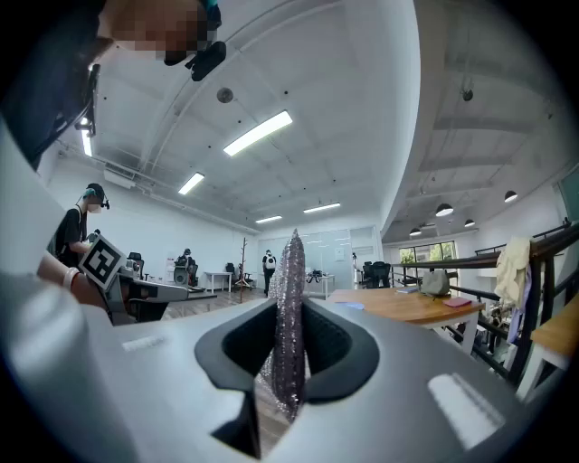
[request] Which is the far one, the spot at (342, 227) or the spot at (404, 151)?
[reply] spot at (342, 227)
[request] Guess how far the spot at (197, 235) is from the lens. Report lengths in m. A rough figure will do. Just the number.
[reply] 4.4
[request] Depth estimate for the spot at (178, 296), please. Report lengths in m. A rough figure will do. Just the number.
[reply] 0.2
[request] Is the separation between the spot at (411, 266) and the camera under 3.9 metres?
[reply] Yes
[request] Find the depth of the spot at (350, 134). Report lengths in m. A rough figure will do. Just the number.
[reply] 2.6
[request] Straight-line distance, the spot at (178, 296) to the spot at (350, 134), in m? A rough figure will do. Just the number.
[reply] 3.7
